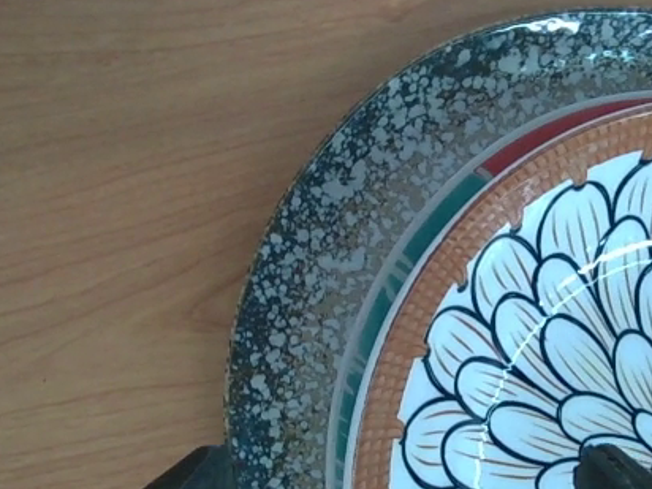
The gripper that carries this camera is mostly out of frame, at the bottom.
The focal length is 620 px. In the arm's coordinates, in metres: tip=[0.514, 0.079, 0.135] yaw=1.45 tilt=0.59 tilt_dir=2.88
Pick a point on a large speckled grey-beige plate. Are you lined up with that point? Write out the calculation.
Large speckled grey-beige plate: pixel (507, 73)
Where the gripper would land: (384, 435)
Error right in the picture ~ 0.047 m
Error up in the picture ~ 0.114 m
Picture right, in the arm's axes = (cos(yaw), sin(yaw)) = (cos(1.45), sin(1.45)) = (0.121, 0.993)
Picture up, in the arm's axes = (-sin(yaw), cos(yaw)) = (-0.993, 0.121)
Move = error right * picture right + error up * picture up = 0.047 * (0.121, 0.993) + 0.114 * (-0.993, 0.121) = (-0.108, 0.060) m
Goal = tip + move = (0.514, 0.079) + (-0.108, 0.060) = (0.406, 0.139) m
Length of the move = sqrt((-0.108)**2 + 0.060**2) = 0.124 m
Lined up (within 0.02 m)? 0.124 >= 0.02, so no
